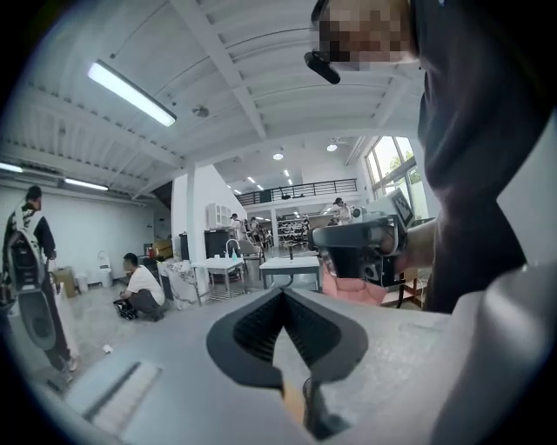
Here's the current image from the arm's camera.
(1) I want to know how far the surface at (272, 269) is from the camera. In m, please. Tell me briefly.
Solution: The z-distance from the camera to the surface at (272, 269) is 1.511 m.
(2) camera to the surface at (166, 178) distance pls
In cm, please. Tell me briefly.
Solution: The z-distance from the camera to the surface at (166, 178) is 248.5 cm.
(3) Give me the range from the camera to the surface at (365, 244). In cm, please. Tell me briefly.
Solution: The z-distance from the camera to the surface at (365, 244) is 16.2 cm.
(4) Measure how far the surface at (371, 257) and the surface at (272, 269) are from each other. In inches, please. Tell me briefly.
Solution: Going straight from the surface at (371, 257) to the surface at (272, 269) covers 56.3 in.
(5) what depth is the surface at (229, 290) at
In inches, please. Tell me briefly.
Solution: The distance from the camera to the surface at (229, 290) is 65.4 in.
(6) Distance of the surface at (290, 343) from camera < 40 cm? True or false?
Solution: false
